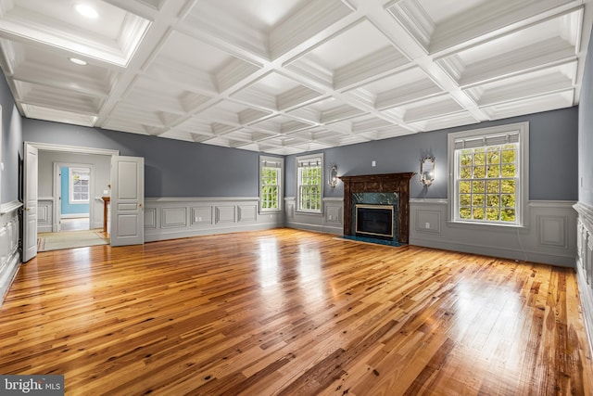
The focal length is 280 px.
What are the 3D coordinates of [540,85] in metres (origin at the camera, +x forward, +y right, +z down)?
(3.65, 3.22, -1.48)

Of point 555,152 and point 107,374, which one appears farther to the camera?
point 555,152

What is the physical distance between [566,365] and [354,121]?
15.9 feet

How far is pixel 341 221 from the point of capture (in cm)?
751

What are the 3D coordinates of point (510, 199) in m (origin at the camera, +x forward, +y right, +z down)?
(4.93, 3.82, 0.03)

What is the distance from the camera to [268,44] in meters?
2.76

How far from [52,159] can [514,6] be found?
36.1ft

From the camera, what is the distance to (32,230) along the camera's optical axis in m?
4.67

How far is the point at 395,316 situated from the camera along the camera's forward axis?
2.44 metres

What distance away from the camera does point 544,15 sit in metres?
2.13

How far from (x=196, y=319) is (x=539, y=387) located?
238 centimetres

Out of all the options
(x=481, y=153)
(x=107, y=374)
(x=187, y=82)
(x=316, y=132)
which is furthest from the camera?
(x=316, y=132)

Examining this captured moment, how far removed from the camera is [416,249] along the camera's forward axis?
5.60 m

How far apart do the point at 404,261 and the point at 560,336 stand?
238cm

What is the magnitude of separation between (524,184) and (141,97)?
6.38m

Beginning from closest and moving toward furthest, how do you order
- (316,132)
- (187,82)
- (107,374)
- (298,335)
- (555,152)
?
1. (107,374)
2. (298,335)
3. (187,82)
4. (555,152)
5. (316,132)

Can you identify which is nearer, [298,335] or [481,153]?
[298,335]

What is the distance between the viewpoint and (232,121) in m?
5.29

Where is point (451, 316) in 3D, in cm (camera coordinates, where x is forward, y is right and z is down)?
(246, 138, 105)

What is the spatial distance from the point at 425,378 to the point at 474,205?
15.3ft

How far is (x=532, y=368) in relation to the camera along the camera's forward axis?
1.74 m

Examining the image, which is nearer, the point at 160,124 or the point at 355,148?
the point at 160,124

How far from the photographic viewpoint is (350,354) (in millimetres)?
1867
